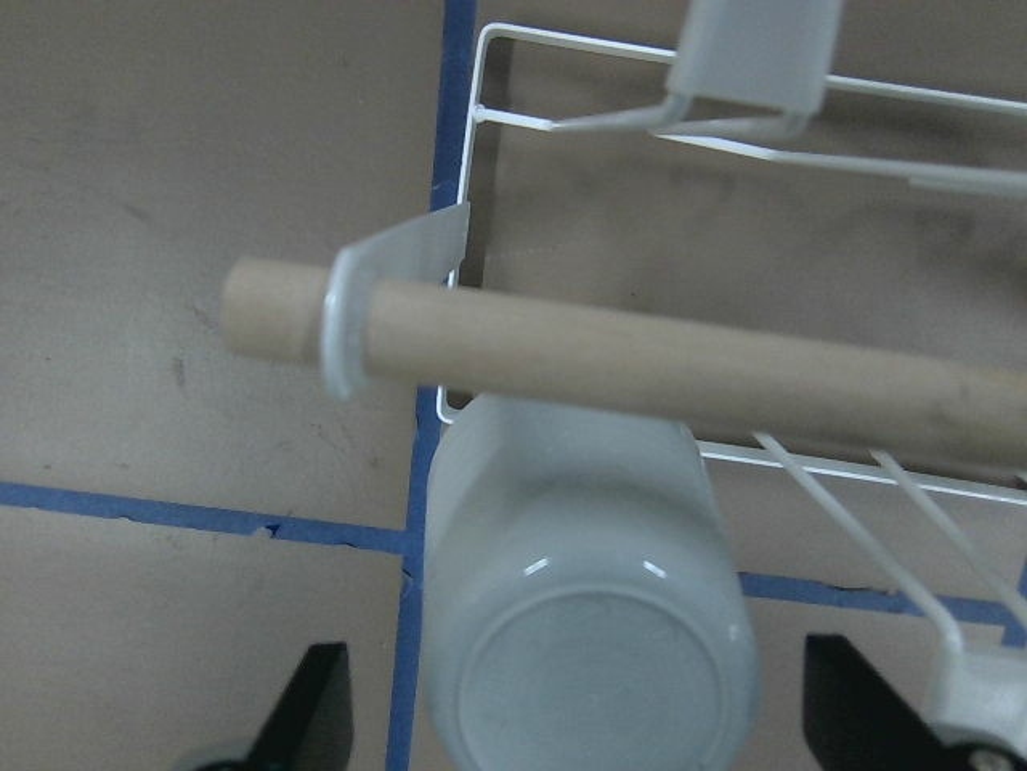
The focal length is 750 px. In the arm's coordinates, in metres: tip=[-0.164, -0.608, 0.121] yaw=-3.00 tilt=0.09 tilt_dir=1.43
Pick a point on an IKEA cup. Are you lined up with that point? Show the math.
IKEA cup: at (588, 643)
Spot straight below the gripper: (572, 657)
Offset right in the image ≈ 0.001 m
Offset up in the image ≈ 0.024 m
Image right, in the arm's axes = (cos(yaw), sin(yaw)) = (cos(-3.00), sin(-3.00)) = (-0.990, -0.141)
Image up, in the arm's axes = (-sin(yaw), cos(yaw)) = (0.141, -0.990)
Move = offset right * image right + offset up * image up = 0.001 * (-0.990, -0.141) + 0.024 * (0.141, -0.990) = (0.002, -0.024) m
New position = tip + move = (-0.164, -0.608) + (0.002, -0.024) = (-0.162, -0.632) m
Length of the move = sqrt(0.002^2 + (-0.024)^2) = 0.024 m
Lined up (within 0.02 m)? 0.024 >= 0.02, so no
